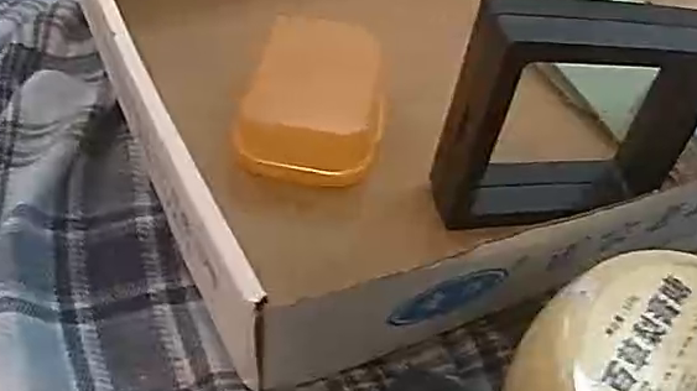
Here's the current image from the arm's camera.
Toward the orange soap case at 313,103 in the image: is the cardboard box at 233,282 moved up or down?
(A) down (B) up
B

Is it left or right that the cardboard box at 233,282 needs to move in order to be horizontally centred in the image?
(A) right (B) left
A

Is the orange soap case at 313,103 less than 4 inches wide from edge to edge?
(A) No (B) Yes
B

